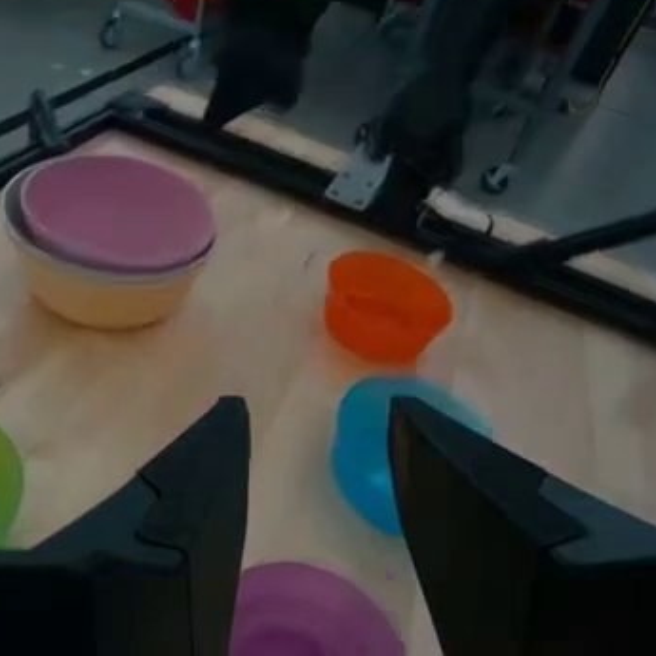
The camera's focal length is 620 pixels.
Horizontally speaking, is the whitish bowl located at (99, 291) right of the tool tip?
Nope

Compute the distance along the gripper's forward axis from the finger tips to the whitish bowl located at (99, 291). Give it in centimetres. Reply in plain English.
Approx. 33.5 centimetres.

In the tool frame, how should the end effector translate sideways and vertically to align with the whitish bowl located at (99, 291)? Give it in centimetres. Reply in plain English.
It's 13.5 centimetres to the left and 7.9 centimetres down.

